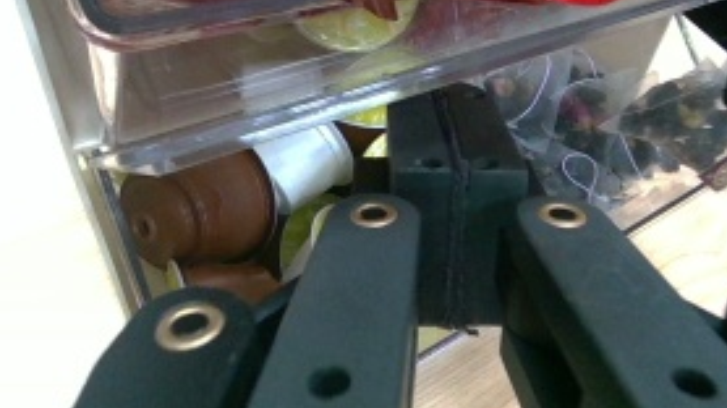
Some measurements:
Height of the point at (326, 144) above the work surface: 9.2 centimetres.
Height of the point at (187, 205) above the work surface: 8.9 centimetres.
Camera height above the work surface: 25.1 centimetres.
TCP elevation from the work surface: 16.7 centimetres.
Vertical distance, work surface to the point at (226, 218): 8.4 centimetres.
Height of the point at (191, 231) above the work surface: 8.4 centimetres.
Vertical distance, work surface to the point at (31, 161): 0.0 centimetres.
